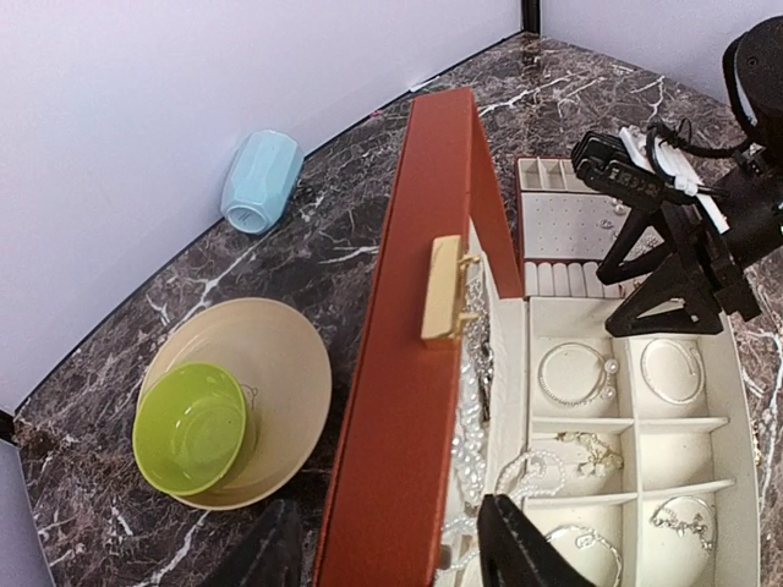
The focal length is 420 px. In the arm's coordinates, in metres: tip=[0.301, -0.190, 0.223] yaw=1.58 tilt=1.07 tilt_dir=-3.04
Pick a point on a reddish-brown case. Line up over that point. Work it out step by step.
Reddish-brown case: at (387, 494)
Where the gripper would land: (391, 517)
Error right in the image ≈ 0.000 m
Error up in the image ≈ 0.005 m
Image right, in the arm's axes = (cos(yaw), sin(yaw)) = (cos(1.58), sin(1.58)) = (-0.009, 1.000)
Image up, in the arm's axes = (-sin(yaw), cos(yaw)) = (-1.000, -0.009)
Move = error right × image right + error up × image up = 0.000 × (-0.009, 1.000) + 0.005 × (-1.000, -0.009) = (-0.005, 0.000) m
Goal = tip + move = (0.301, -0.190) + (-0.005, 0.000) = (0.296, -0.190) m
Distance to move = √((-0.005)² + 0.000²) = 0.005 m
Lined up to begin with (within 0.02 m)? 0.005 < 0.02, so yes
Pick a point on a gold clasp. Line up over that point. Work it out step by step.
Gold clasp: at (444, 323)
Where the gripper would land: (391, 517)
Error right in the image ≈ 0.016 m
Error up in the image ≈ 0.047 m
Image right, in the arm's axes = (cos(yaw), sin(yaw)) = (cos(1.58), sin(1.58)) = (-0.009, 1.000)
Image up, in the arm's axes = (-sin(yaw), cos(yaw)) = (-1.000, -0.009)
Move = error right × image right + error up × image up = 0.016 × (-0.009, 1.000) + 0.047 × (-1.000, -0.009) = (-0.047, 0.016) m
Goal = tip + move = (0.301, -0.190) + (-0.047, 0.016) = (0.254, -0.174) m
Distance to move = √((-0.047)² + 0.016²) = 0.050 m
Lined up to begin with (within 0.02 m)? 0.050 ≥ 0.02, so no
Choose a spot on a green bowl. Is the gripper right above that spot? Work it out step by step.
Green bowl: at (191, 416)
Where the gripper would land: (391, 517)
Error right in the image ≈ -0.211 m
Error up in the image ≈ 0.105 m
Image right, in the arm's axes = (cos(yaw), sin(yaw)) = (cos(1.58), sin(1.58)) = (-0.009, 1.000)
Image up, in the arm's axes = (-sin(yaw), cos(yaw)) = (-1.000, -0.009)
Move = error right × image right + error up × image up = -0.211 × (-0.009, 1.000) + 0.105 × (-1.000, -0.009) = (-0.103, -0.212) m
Goal = tip + move = (0.301, -0.190) + (-0.103, -0.212) = (0.198, -0.402) m
Distance to move = √((-0.103)² + (-0.212)²) = 0.236 m
Lined up (within 0.02 m)? 0.236 ≥ 0.02, so no
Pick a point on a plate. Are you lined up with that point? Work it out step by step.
Plate: at (259, 339)
Where the gripper would land: (391, 517)
Error right in the image ≈ -0.155 m
Error up in the image ≈ 0.184 m
Image right, in the arm's axes = (cos(yaw), sin(yaw)) = (cos(1.58), sin(1.58)) = (-0.009, 1.000)
Image up, in the arm's axes = (-sin(yaw), cos(yaw)) = (-1.000, -0.009)
Move = error right × image right + error up × image up = -0.155 × (-0.009, 1.000) + 0.184 × (-1.000, -0.009) = (-0.183, -0.157) m
Goal = tip + move = (0.301, -0.190) + (-0.183, -0.157) = (0.118, -0.347) m
Distance to move = √((-0.183)² + (-0.157)²) = 0.241 m
Lined up (within 0.02 m)? 0.241 ≥ 0.02, so no
